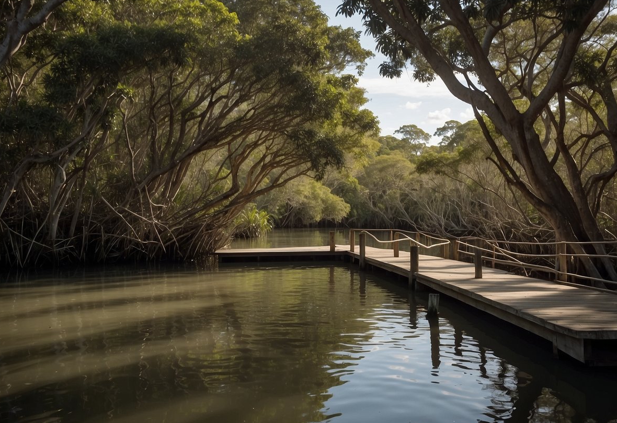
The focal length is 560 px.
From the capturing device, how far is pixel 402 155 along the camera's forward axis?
48.1 metres

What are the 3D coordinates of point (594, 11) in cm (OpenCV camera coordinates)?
(542, -379, 1058)

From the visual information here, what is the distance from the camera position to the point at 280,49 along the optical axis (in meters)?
16.4

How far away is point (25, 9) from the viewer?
11731 mm

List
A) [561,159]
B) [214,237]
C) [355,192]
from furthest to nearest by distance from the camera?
[355,192] → [561,159] → [214,237]

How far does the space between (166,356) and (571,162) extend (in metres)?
10.6

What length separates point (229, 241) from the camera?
72.9ft

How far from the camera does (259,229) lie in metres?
35.3

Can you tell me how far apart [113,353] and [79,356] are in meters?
0.41

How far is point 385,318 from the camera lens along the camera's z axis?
9642 mm

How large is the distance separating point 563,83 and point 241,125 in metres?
9.75

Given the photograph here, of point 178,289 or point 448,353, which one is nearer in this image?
point 448,353

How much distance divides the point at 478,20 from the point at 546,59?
540cm

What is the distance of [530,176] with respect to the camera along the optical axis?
1164 cm

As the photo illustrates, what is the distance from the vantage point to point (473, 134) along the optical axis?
26067 millimetres

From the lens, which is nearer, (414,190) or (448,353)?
(448,353)

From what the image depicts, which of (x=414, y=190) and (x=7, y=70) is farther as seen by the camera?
(x=414, y=190)

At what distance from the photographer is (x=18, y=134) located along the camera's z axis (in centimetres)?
1311

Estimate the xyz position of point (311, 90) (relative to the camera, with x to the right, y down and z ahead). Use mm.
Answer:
(87, -3631, 16835)

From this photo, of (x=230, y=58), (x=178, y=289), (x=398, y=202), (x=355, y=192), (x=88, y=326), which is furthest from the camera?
(x=355, y=192)

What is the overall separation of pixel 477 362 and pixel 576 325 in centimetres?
124

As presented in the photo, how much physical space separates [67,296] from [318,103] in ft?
29.7

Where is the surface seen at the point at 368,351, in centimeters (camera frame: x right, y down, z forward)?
(79, 184, 738)
